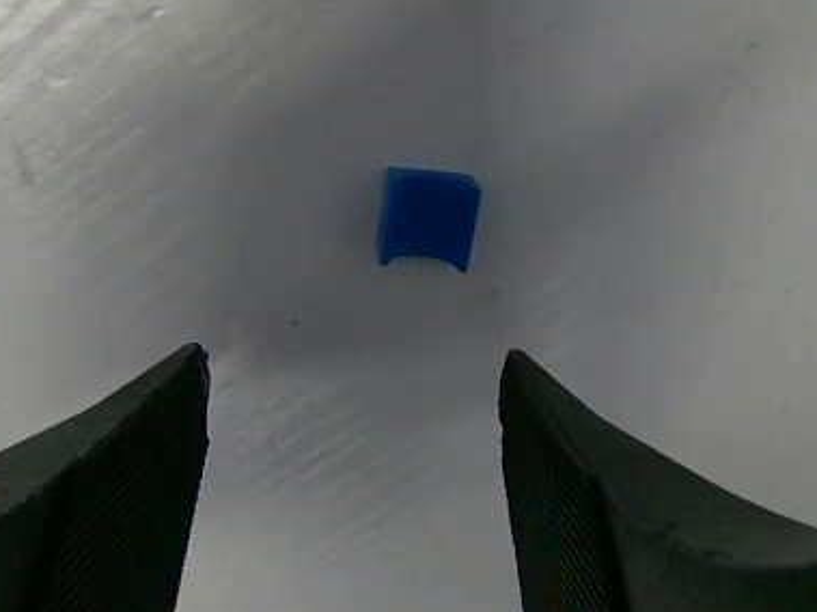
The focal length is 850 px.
Query: How much do the fingers need to go left or right to get in line with the small blue curved plastic brick near <427, 220> (centimeters)?
Result: Approximately 1.3 cm right.
Query: how far is the small blue curved plastic brick near <427, 220> in front of gripper along the direction its pointing
Report lengths in centimeters.
Result: Something like 2.0 cm.
